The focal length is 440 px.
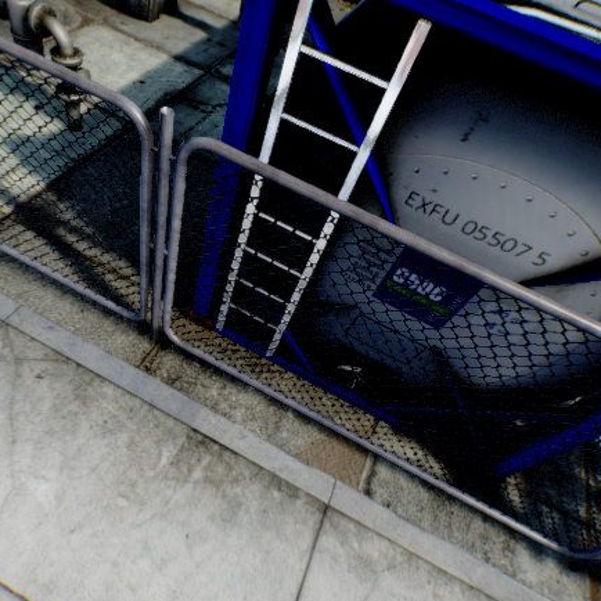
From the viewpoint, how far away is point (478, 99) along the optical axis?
2.04 m

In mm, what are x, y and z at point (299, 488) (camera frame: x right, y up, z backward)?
(-22, -1393, -3465)

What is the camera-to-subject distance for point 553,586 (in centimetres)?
363

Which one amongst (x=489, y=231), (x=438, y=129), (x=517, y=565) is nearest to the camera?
(x=438, y=129)

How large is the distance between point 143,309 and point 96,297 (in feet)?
1.72

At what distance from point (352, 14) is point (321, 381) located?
277 cm

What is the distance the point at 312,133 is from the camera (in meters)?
2.44

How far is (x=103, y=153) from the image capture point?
193 inches

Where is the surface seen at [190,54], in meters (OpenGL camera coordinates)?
(-1.78, 3.96, -6.70)

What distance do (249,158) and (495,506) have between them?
3436 mm

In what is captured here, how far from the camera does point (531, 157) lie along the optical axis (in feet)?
6.90

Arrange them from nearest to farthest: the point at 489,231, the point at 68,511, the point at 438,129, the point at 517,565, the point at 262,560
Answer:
1. the point at 438,129
2. the point at 489,231
3. the point at 68,511
4. the point at 262,560
5. the point at 517,565

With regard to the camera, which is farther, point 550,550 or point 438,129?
point 550,550

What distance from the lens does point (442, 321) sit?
9.47ft

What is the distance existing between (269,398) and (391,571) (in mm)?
1477

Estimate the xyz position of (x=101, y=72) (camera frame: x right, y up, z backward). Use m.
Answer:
(-2.80, 3.21, -5.79)

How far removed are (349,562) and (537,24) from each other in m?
3.35

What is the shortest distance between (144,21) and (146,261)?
6132mm

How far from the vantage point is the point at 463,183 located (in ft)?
7.39

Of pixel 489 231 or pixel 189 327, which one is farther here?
pixel 189 327

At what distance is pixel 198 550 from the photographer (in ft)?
9.98

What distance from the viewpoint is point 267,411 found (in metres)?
3.73

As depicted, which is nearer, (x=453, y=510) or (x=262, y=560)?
(x=262, y=560)
